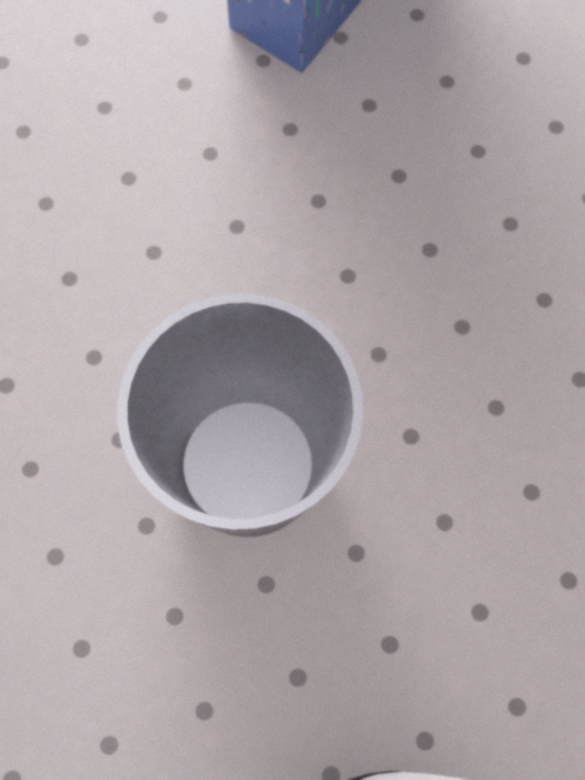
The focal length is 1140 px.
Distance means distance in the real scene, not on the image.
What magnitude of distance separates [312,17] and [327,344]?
0.515ft

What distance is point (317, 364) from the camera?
14.69 inches

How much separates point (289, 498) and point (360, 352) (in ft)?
0.210

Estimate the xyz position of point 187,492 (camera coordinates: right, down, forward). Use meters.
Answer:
(-0.037, 0.037, 0.407)

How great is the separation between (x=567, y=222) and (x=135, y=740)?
0.256 meters

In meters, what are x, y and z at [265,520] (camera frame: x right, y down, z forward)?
(-0.008, 0.039, 0.338)

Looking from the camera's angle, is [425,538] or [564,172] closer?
[425,538]

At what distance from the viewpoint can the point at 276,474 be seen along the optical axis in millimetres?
416

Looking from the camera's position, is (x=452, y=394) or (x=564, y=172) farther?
(x=564, y=172)

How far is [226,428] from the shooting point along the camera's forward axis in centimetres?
42.1

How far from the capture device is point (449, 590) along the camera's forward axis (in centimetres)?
40.7

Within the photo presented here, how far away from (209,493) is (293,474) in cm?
3.1

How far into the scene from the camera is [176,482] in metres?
0.394

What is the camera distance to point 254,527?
338 millimetres

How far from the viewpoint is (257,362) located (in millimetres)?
395

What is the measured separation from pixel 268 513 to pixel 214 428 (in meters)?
0.038

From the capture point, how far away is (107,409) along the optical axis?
0.427 metres

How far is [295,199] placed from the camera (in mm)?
454

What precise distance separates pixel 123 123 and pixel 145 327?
9.0 cm

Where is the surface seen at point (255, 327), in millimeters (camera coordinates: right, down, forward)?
(-12, -21, 373)

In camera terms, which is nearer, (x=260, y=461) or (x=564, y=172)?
(x=260, y=461)
